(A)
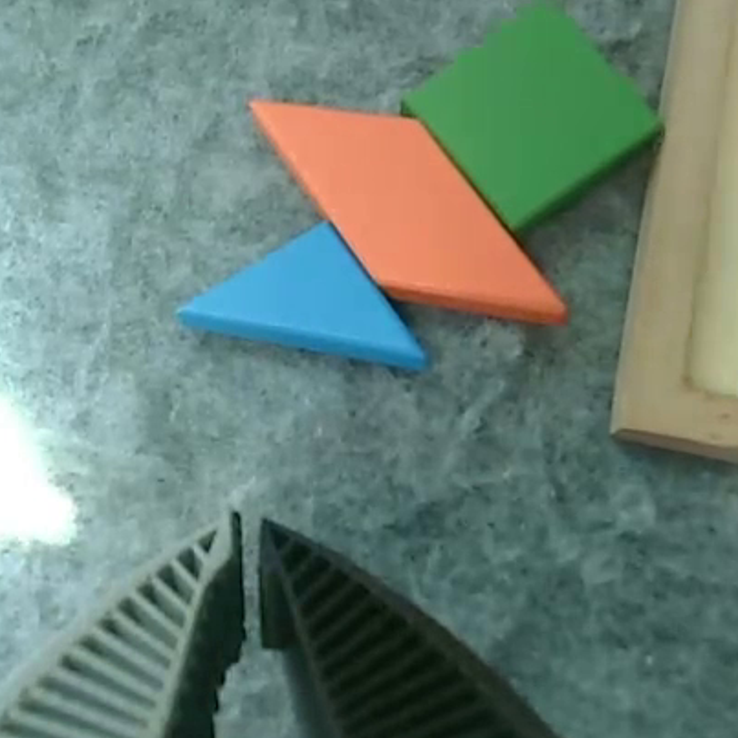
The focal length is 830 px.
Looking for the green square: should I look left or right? Right
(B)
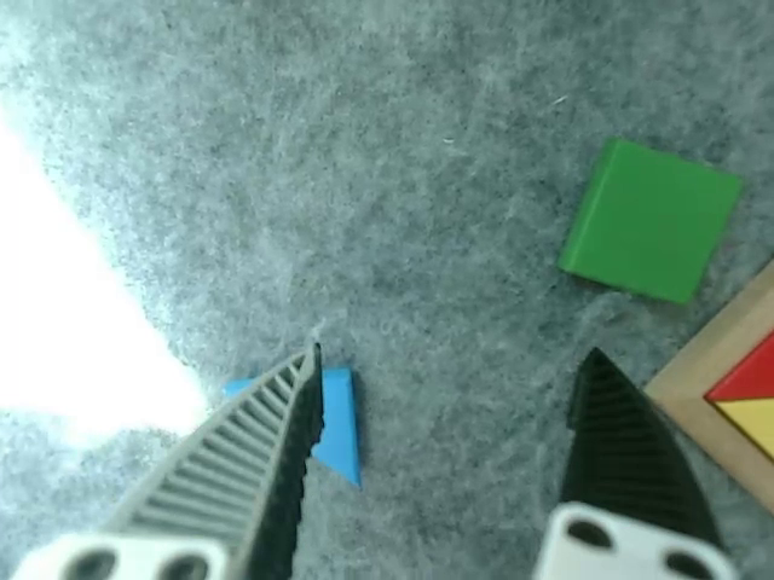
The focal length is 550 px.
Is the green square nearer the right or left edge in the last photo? Right
